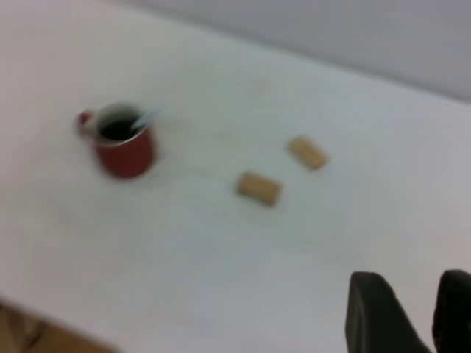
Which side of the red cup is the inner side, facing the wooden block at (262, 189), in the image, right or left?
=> Right
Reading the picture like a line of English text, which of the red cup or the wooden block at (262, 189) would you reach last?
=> The wooden block
